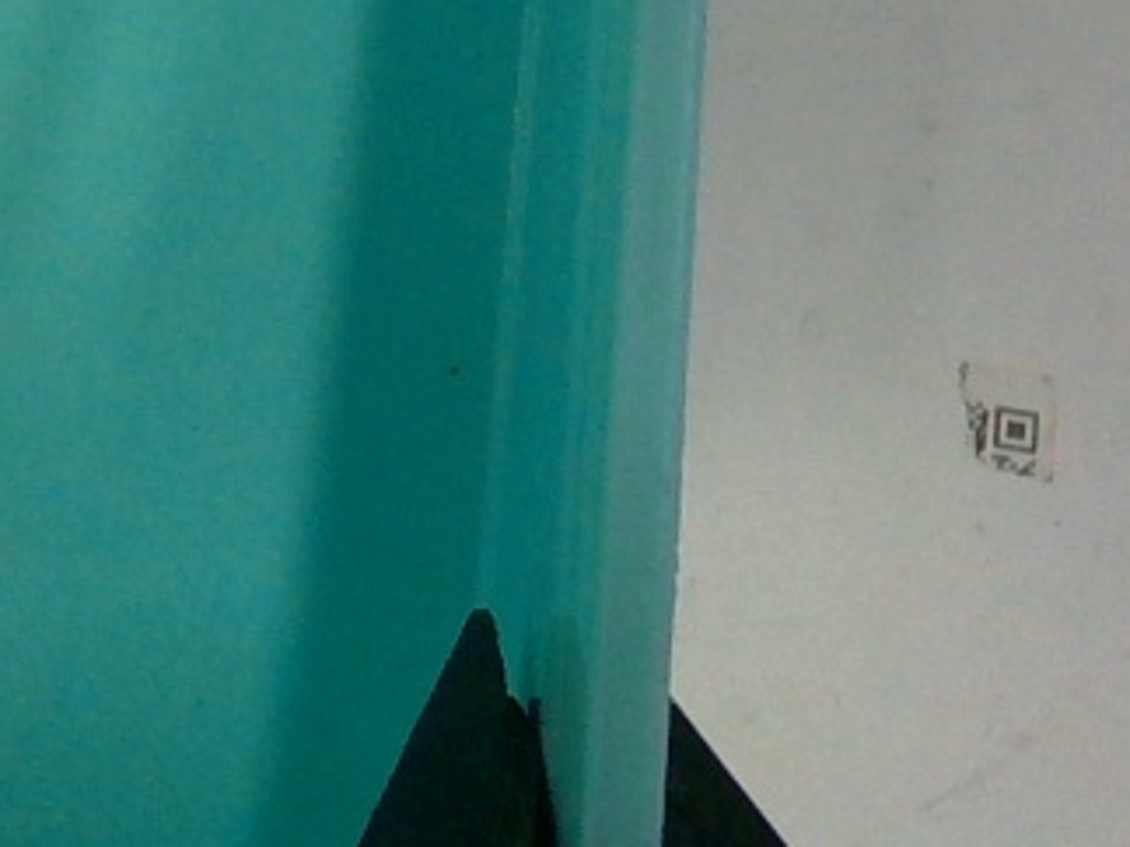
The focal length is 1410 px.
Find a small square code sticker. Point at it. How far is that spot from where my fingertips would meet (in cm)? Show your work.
Where the fingertips would meet: pixel (550, 645), depth: about 10.1 cm
Small square code sticker: pixel (1005, 400), depth: about 25.5 cm
Ahead = object depth - fingertip depth = 25.5 - 10.1 = 15.4 cm
Right of the fingertips: about 9.6 cm
Down from the fingertips: about -0.9 cm
Straight-line distance = sqrt(ahead^2 + right^2 + down^2) = sqrt(15.4^2 + 9.6^2 + (-0.9)^2) = 18.2 cm
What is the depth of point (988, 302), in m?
0.261
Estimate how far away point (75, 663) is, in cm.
17.4
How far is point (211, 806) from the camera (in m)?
0.169
